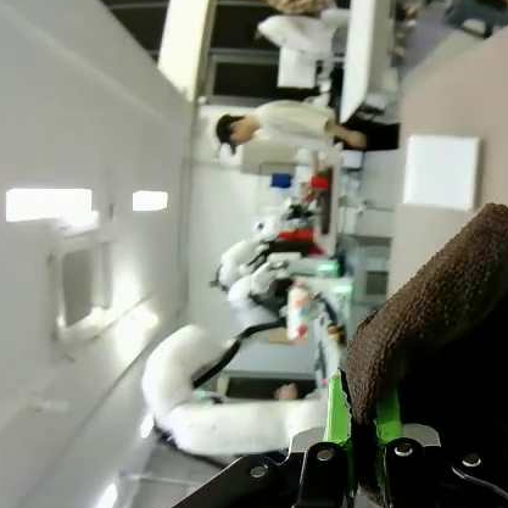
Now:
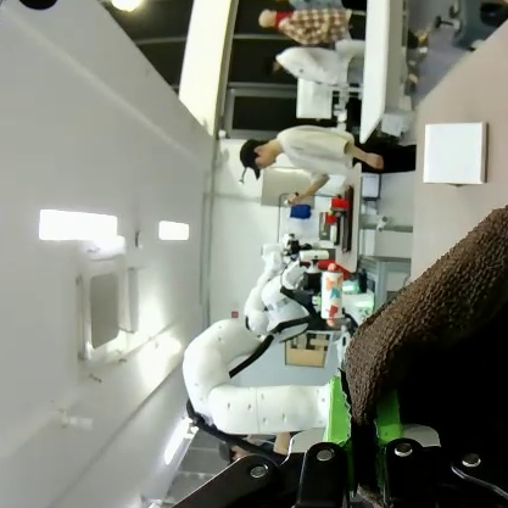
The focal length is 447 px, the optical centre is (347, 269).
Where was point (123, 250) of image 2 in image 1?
[96, 225]
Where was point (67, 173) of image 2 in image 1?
[38, 150]
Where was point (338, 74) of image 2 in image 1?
[322, 44]
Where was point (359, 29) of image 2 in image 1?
[346, 0]
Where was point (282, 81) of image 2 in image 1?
[264, 47]
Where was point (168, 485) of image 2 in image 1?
[146, 459]
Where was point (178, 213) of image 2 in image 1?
[155, 182]
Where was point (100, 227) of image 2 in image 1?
[72, 204]
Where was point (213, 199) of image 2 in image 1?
[192, 166]
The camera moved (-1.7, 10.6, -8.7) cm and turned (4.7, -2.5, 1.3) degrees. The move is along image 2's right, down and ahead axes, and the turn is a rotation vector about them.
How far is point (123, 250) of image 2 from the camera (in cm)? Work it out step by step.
In image 1: (96, 225)
Lens distortion: too large to triangulate
Estimated depth ≈ 321.5 cm
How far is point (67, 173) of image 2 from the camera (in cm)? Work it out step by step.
In image 1: (38, 150)
Lens distortion: too large to triangulate
Estimated depth ≈ 229.1 cm
